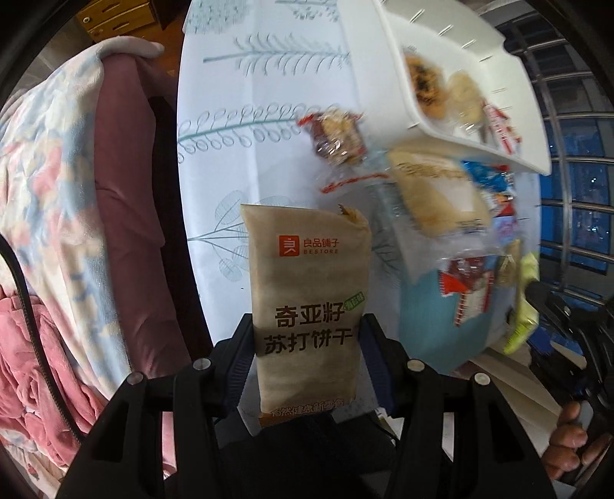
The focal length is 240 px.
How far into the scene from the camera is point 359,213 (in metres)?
0.11

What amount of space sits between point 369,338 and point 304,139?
174 mm

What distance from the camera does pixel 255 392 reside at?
230mm

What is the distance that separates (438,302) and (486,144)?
9.84 inches

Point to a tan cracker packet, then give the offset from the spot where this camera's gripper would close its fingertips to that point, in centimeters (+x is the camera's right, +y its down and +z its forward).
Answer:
(307,268), offset (0.1, -3.1, -2.4)

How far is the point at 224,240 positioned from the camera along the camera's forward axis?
194 mm

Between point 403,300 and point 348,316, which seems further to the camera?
point 403,300

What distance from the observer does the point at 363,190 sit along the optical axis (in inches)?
8.50

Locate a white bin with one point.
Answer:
(453, 50)

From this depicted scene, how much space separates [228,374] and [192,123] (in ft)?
0.66

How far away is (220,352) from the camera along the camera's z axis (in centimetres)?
8.5

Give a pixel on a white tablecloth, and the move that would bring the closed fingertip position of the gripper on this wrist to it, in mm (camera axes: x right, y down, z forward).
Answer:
[268,114], offset (-33, -165, 50)

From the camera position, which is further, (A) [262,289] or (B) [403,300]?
(B) [403,300]

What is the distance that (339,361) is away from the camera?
0.12 meters

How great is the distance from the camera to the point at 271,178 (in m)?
0.19

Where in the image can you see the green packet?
(524, 307)

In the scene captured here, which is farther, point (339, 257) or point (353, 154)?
point (353, 154)

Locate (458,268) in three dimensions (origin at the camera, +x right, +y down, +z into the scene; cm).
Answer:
(14.9, 0.7, 19.5)

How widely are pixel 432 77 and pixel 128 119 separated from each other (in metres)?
0.48

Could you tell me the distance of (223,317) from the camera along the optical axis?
20.7cm

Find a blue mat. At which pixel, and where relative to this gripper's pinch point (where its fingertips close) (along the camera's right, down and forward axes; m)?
(426, 307), offset (0.152, 0.024, 0.135)

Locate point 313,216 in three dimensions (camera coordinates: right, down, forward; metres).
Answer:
(0.004, -0.020, 0.106)
